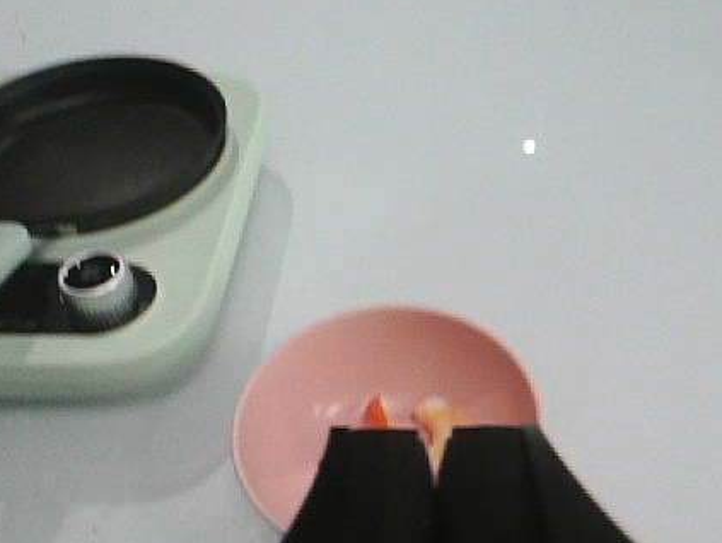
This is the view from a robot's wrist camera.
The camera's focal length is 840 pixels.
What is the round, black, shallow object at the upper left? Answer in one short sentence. It is a frying pan, probably a toy one.
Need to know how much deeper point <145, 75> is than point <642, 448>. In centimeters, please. 14.0 centimeters.
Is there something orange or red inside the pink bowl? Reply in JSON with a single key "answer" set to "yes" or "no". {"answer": "yes"}
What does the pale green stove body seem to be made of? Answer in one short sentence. It seems to be made of plastic.
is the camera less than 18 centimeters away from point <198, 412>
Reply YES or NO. NO.
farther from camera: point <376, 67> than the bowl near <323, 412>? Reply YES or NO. YES.
